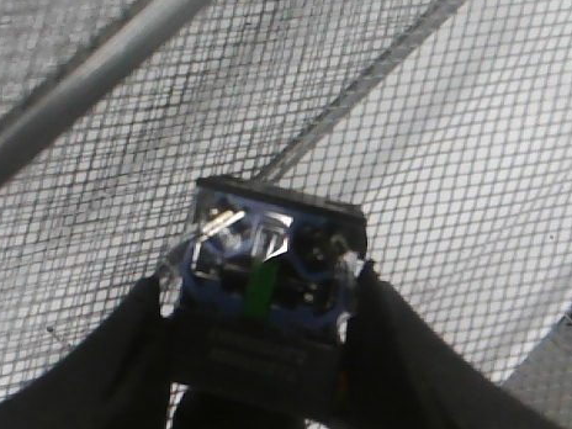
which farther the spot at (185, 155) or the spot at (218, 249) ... the spot at (185, 155)
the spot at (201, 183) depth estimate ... 12 centimeters
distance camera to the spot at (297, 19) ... 23 centimeters
